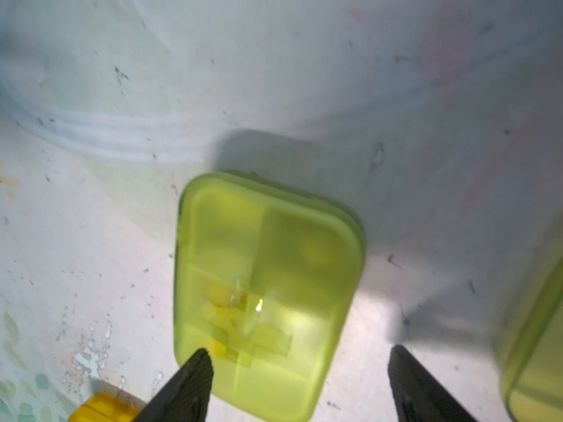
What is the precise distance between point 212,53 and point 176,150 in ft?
0.131

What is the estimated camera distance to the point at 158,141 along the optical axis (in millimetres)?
112

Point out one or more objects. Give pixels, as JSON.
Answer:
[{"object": "shut lime-green pillbox", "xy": [266, 257]}, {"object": "snap lid", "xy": [238, 226]}]

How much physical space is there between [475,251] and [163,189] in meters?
0.131

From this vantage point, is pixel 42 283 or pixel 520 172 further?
pixel 42 283

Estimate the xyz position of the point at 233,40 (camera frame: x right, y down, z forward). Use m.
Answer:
(-0.017, -0.057, 0.090)

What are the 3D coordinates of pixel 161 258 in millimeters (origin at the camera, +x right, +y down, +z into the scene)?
(-63, 24, 131)

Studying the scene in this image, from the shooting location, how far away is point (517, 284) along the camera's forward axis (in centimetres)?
7.8

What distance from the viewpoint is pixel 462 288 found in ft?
0.275

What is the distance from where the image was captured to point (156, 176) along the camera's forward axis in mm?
118

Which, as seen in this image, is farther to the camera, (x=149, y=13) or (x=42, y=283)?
(x=42, y=283)

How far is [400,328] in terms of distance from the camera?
96 millimetres

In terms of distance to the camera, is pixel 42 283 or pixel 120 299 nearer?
pixel 120 299

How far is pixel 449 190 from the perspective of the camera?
3.07 inches

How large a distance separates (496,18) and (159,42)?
0.113 metres

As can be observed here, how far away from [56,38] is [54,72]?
14 mm

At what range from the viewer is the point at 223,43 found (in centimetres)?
9.1

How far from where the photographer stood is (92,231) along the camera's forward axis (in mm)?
144
